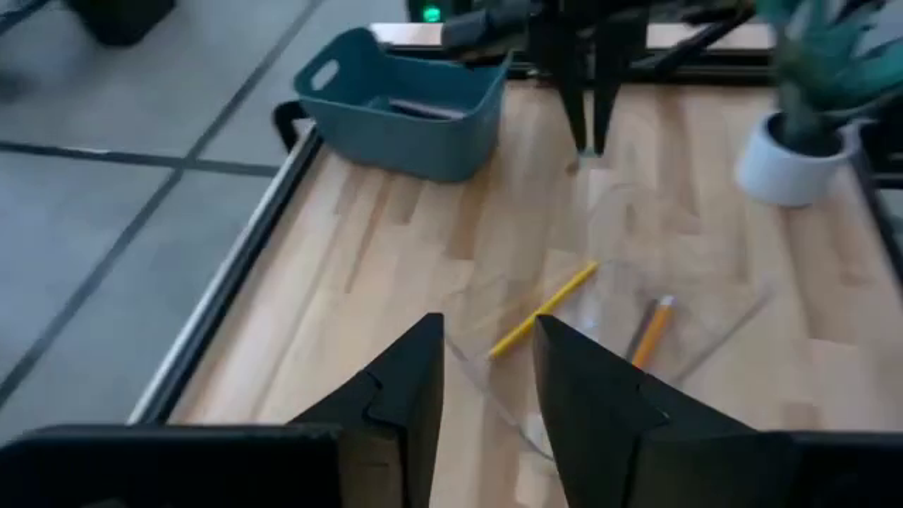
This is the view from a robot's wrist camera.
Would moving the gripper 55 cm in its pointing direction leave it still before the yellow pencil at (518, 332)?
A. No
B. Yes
A
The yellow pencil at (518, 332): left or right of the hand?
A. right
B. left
A
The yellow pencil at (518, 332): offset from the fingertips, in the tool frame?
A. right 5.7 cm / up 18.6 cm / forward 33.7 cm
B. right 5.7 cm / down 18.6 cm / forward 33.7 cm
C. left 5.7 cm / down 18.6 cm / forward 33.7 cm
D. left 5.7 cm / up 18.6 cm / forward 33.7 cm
B
